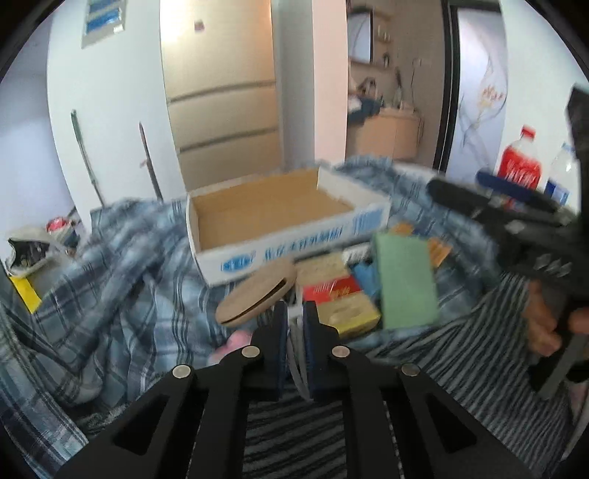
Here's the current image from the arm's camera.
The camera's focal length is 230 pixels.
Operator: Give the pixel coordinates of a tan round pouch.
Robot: (258, 294)
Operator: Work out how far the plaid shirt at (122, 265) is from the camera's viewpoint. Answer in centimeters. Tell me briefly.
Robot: Maybe 23 centimetres.
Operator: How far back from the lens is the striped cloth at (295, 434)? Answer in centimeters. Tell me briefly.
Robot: 10 centimetres.
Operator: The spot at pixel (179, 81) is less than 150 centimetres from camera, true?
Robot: Yes.
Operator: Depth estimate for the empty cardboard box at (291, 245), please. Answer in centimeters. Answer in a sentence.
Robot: The camera is 23 centimetres from the empty cardboard box at (291, 245).
